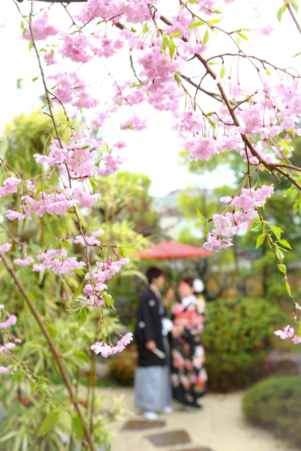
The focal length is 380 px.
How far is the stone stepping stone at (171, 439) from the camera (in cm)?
288.9
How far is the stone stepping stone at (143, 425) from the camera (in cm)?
317.6
